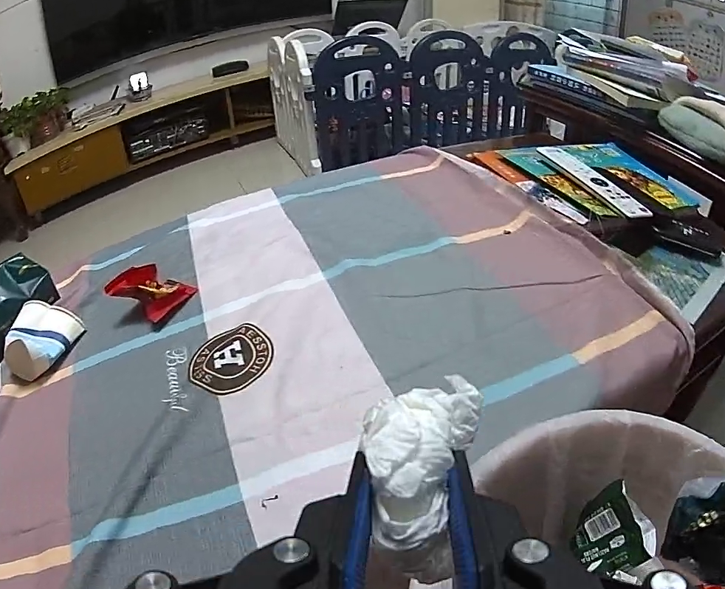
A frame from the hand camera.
> Which lies at a shorter distance from the camera: the white plastic waste basket at (611, 429) or the white paper cup at (42, 336)?
[1] the white paper cup
[2] the white plastic waste basket
[2]
> What's nearer the camera in this picture, the crumpled white tissue wad at (418, 443) or the red wrapper at (150, 291)?
[1] the red wrapper
[2] the crumpled white tissue wad
[2]
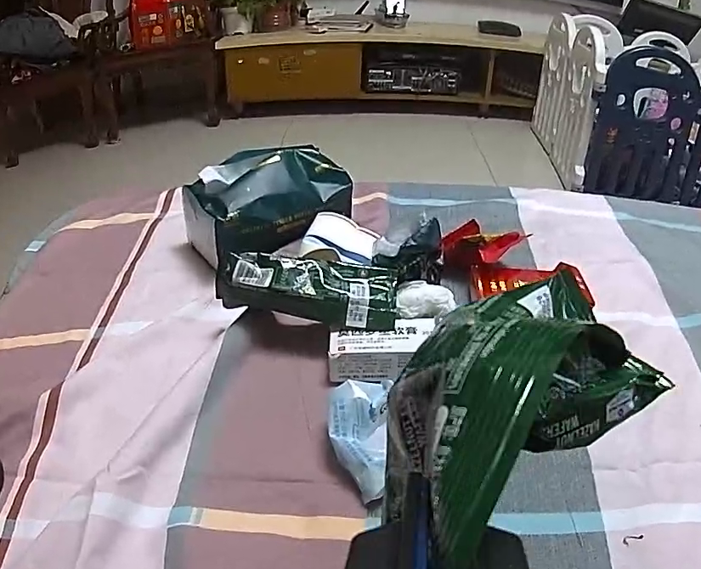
> Which lies at a shorter distance from the camera: the surface at (369, 46) or the surface at (421, 256)?
[1] the surface at (369, 46)
[2] the surface at (421, 256)
[2]
> What's nearer the camera in this picture, the surface at (307, 90) or the surface at (206, 296)?
[1] the surface at (206, 296)
[2] the surface at (307, 90)
[1]
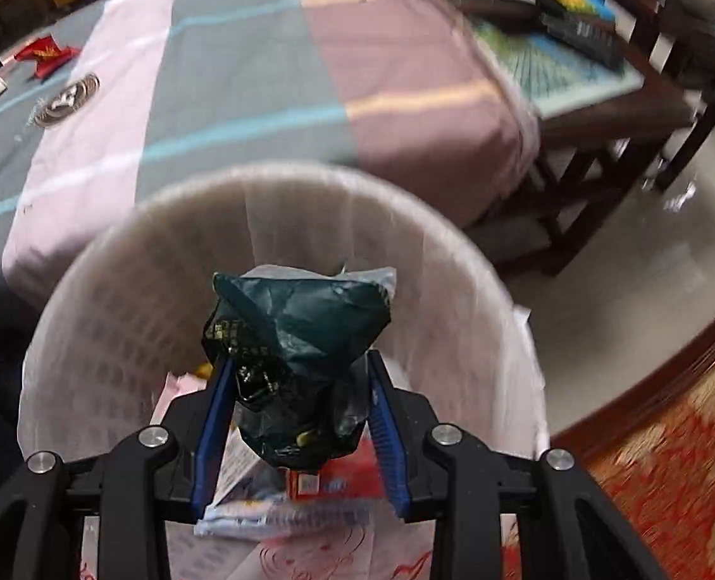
> Which lies at a shorter distance from the camera: the basket at (105, 296) or the crumpled dark green wrapper at (300, 321)?
[1] the crumpled dark green wrapper
[2] the basket
[1]
> What's nearer the camera in this picture, the surface at (247, 546) or the surface at (560, 396)?
[1] the surface at (247, 546)
[2] the surface at (560, 396)
[1]
